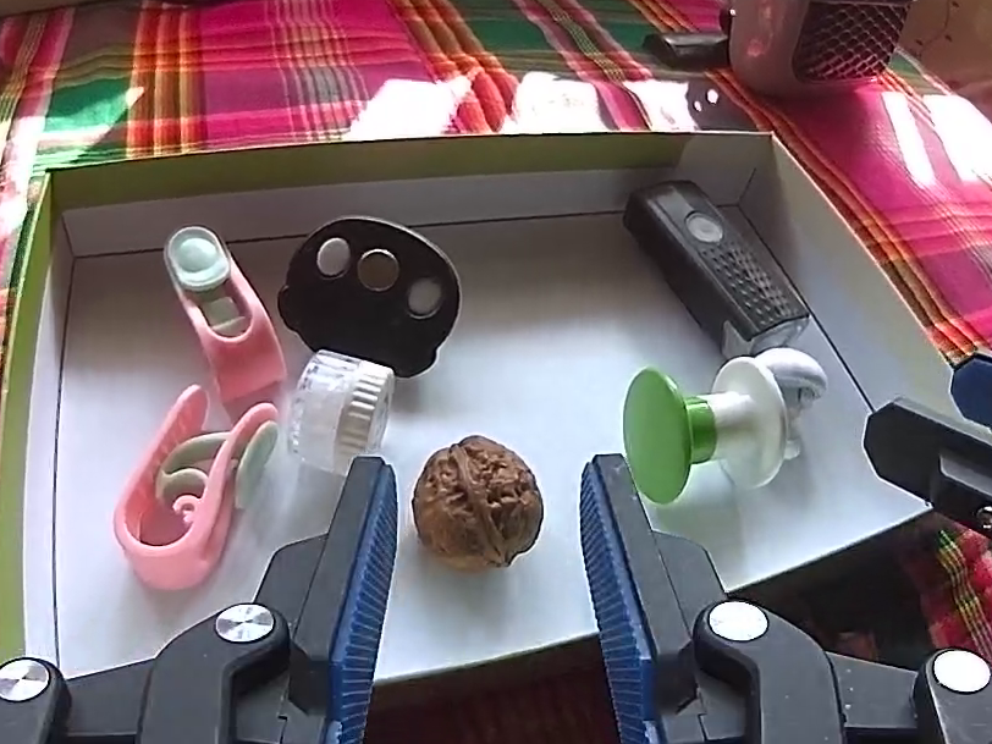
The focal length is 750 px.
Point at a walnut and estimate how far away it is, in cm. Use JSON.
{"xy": [477, 502], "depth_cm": 15.2}
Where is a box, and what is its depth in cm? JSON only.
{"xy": [364, 160], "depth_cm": 21.5}
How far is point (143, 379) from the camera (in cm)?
18.4
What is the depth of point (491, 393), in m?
0.202
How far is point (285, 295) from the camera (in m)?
0.196
